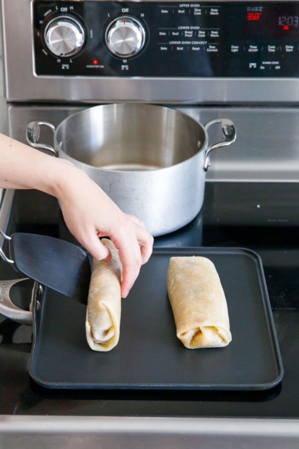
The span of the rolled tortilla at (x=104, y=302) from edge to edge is 4.0 centimetres.
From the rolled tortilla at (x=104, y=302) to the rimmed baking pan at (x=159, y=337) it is 8.2 centimetres.
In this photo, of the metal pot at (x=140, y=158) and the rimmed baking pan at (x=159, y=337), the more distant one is the metal pot.
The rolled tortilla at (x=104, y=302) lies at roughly 104.9 centimetres from the camera.
